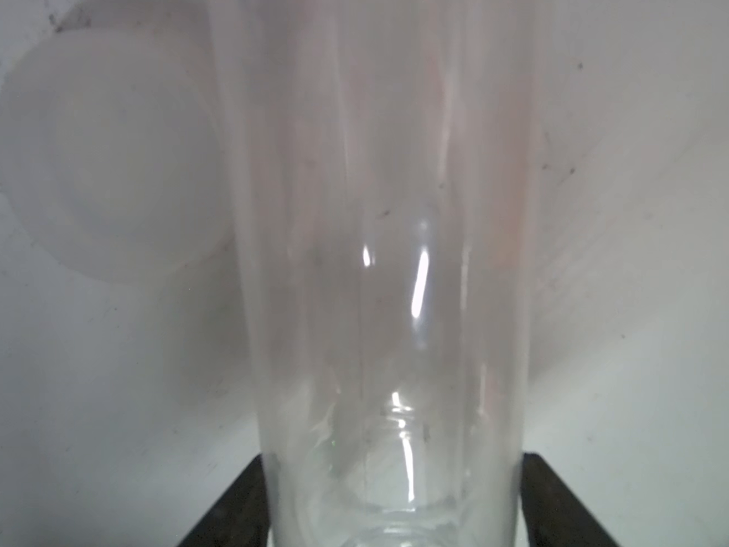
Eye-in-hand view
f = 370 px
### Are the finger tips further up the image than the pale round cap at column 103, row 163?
No.

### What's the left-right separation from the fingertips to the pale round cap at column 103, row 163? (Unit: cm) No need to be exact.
Laterally, the pale round cap at column 103, row 163 lies away from the gripper tips by 8 centimeters to the left.

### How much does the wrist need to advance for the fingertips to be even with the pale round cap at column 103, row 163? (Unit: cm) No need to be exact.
The forward distance from the fingertips along the approach axis to the pale round cap at column 103, row 163 is 4 centimeters.

